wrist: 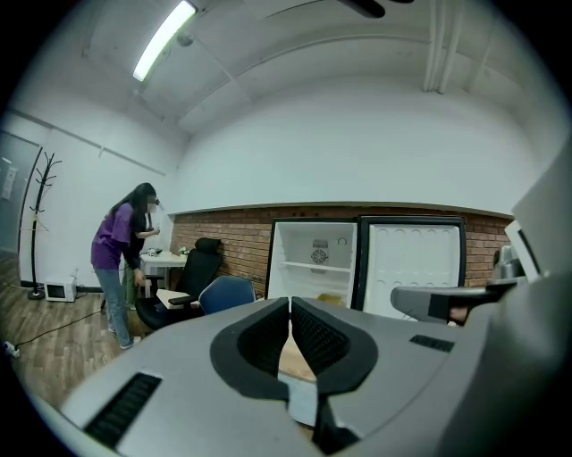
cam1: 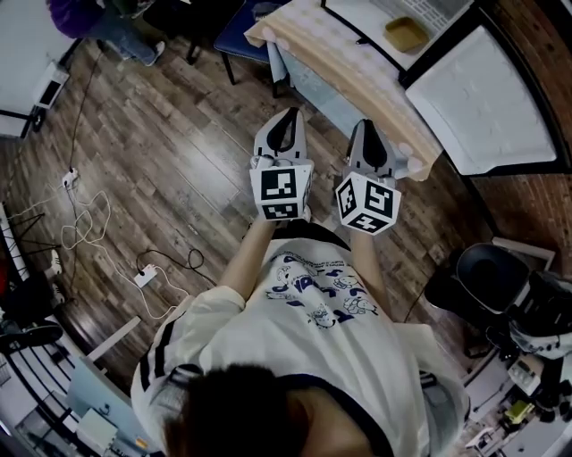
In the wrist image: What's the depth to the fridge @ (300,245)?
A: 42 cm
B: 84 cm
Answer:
B
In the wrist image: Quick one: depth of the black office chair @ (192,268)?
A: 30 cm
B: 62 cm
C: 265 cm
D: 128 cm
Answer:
D
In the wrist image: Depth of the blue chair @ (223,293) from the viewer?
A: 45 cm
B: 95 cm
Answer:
B
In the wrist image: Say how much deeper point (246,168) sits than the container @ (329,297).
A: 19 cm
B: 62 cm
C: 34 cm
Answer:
B
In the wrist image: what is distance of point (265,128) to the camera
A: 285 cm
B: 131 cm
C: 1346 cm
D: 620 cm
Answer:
B
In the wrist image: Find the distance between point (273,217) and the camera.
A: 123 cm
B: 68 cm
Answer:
A
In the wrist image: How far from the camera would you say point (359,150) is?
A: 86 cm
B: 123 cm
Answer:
A
